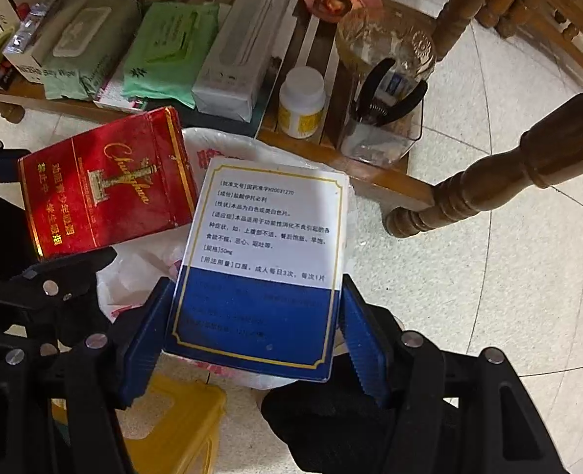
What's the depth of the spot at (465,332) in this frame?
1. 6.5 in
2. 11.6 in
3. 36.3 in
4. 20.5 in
4. 20.5 in

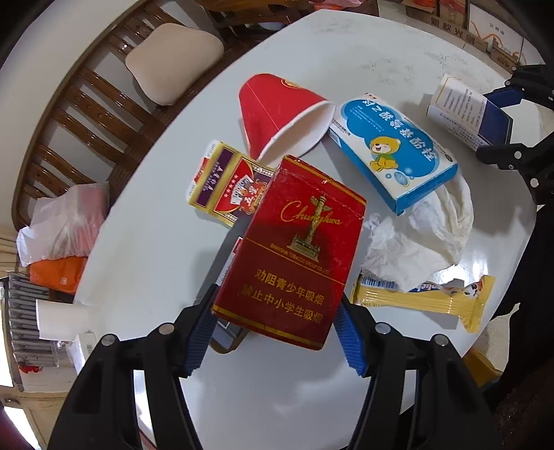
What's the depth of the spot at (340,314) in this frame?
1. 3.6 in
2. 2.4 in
1. 3.6 in

